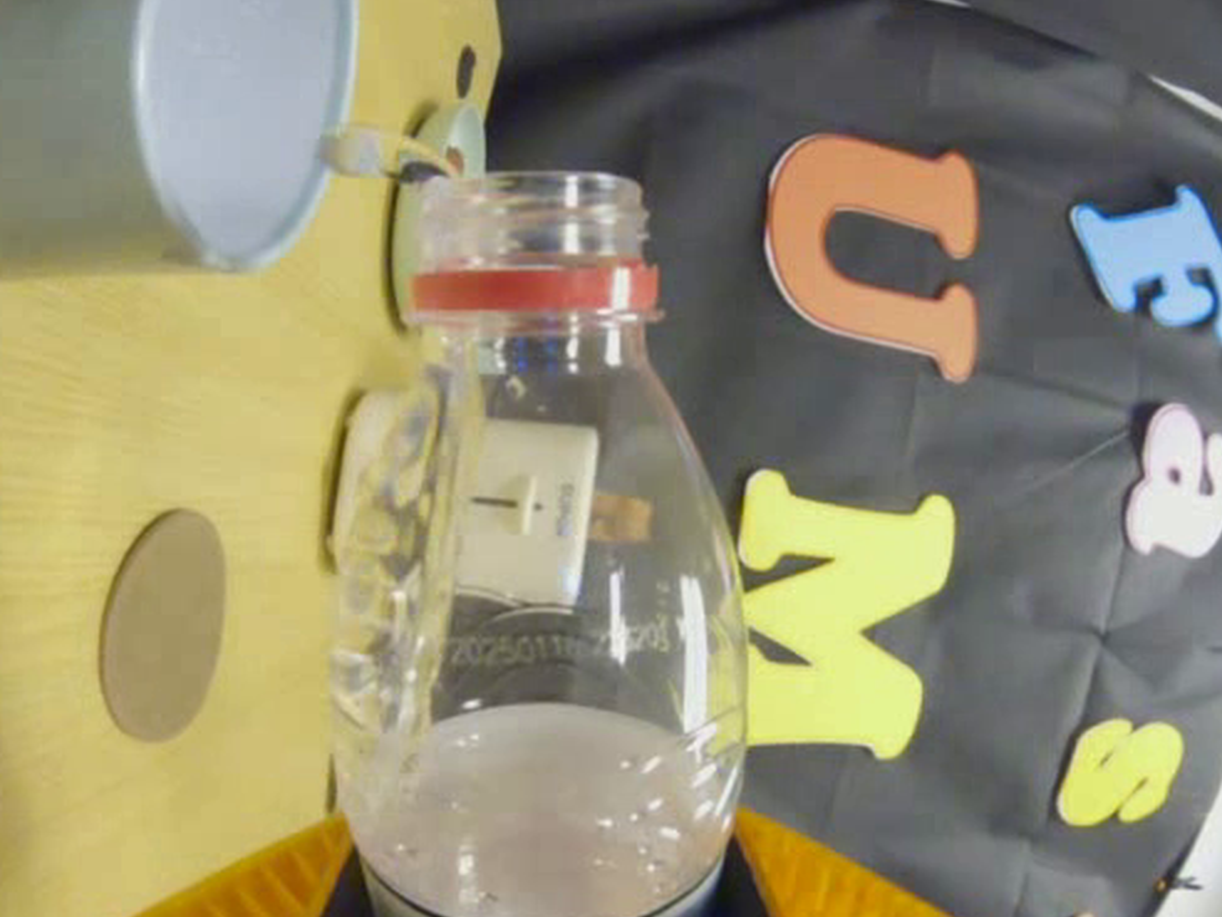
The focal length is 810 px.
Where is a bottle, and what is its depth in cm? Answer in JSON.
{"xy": [541, 648], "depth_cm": 9.6}
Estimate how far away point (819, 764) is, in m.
0.867
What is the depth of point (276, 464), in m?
0.405
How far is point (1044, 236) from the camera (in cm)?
91.2
